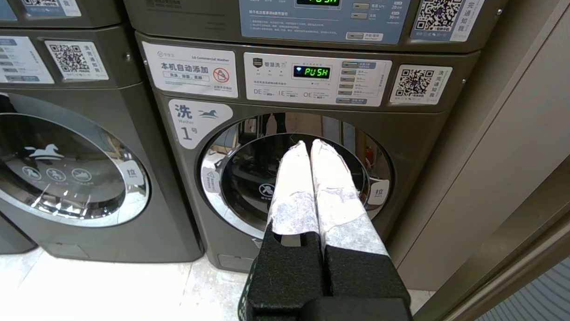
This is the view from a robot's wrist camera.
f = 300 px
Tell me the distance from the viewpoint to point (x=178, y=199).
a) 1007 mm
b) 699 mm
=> a)
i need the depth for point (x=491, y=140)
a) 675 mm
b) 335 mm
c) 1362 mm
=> a)
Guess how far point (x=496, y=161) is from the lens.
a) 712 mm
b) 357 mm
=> a)
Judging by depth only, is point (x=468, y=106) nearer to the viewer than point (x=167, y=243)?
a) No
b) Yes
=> b)
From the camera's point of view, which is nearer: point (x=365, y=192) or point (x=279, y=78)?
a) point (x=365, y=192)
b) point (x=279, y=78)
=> b)
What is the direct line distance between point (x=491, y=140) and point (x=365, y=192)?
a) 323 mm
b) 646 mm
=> a)
